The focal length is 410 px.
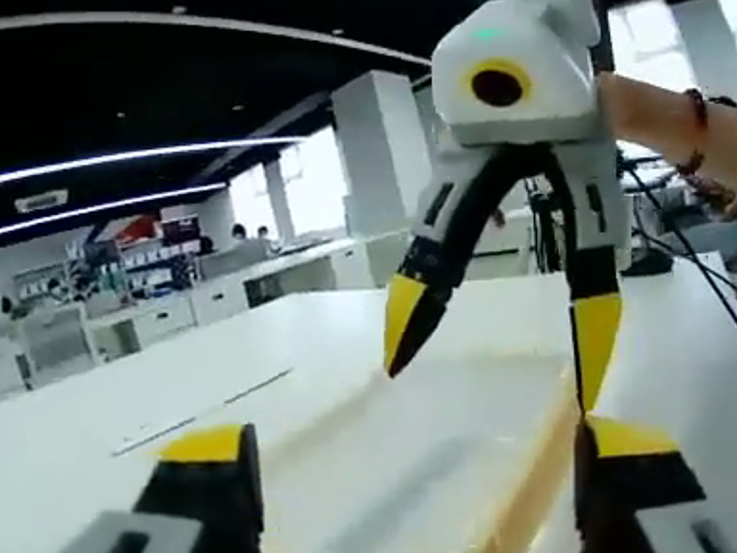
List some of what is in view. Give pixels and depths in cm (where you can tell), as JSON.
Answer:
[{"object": "box", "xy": [421, 500], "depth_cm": 24.4}, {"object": "table", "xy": [18, 452]}]

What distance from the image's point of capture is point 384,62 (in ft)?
14.383

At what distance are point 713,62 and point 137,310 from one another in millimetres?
5395

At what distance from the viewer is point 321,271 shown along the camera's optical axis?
3.138 meters

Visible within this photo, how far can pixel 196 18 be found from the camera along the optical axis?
2.309 meters

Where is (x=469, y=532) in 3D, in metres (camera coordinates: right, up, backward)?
(0.055, -0.154, -0.200)

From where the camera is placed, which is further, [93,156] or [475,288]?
[93,156]

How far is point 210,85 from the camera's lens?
3745 millimetres

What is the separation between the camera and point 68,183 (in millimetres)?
4826

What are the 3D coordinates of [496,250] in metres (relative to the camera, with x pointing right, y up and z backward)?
(1.533, 0.301, -4.702)

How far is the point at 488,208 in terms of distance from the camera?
0.680ft

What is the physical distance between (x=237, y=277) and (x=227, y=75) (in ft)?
7.800

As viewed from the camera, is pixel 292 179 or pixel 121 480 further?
pixel 292 179

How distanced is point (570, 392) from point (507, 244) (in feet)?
15.406

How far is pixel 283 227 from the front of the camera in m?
5.707

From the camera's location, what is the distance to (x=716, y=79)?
254.3cm

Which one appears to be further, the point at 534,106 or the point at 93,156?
the point at 93,156

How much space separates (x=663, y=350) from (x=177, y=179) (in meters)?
6.670
